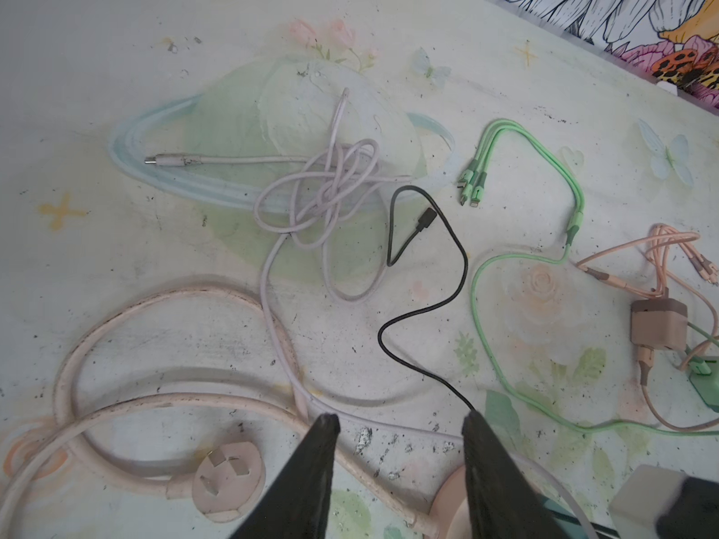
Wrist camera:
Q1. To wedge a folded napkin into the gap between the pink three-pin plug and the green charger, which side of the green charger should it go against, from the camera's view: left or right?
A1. left

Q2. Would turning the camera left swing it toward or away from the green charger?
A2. away from

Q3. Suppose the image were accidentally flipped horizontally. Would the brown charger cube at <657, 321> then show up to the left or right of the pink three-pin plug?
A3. left

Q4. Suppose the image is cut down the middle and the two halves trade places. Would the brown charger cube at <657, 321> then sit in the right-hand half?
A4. no

